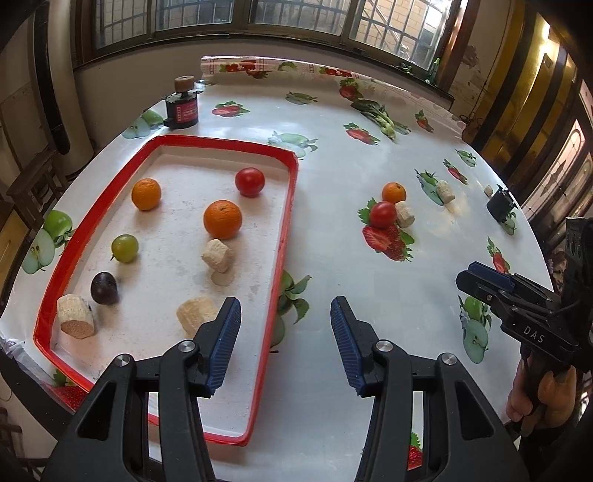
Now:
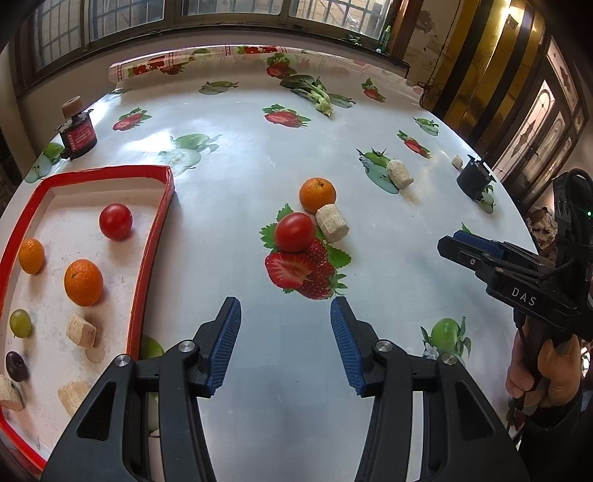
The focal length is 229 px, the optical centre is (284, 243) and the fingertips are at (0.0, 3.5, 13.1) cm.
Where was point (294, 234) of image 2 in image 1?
[383, 215]
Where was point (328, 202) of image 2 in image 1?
[402, 200]
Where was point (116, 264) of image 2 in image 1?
[247, 213]
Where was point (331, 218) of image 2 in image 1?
[405, 210]
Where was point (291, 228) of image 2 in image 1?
[382, 211]
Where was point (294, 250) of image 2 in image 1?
[381, 227]
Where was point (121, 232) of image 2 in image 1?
[256, 190]
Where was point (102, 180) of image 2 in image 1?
[223, 150]
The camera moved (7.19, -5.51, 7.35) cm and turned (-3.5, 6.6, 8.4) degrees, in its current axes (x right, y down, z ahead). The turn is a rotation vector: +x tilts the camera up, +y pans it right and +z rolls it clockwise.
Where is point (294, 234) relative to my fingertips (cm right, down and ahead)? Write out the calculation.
In image 1: (383, 215)
Lens distortion: too large to triangulate
Estimated depth: about 17.6 cm
Right of the camera = (x - centre x) * depth / focal length = (294 - 284) * 17.6 / 229 = 0.8 cm
Down from the camera = (y - centre y) * depth / focal length = (234 - 243) * 17.6 / 229 = -0.7 cm
From the fingertips = (right, down, depth) - fingertips = (0.8, -0.7, 17.6) - (0.0, 3.5, 13.1) = (0.8, -4.2, 4.5) cm
Between the fingers? no
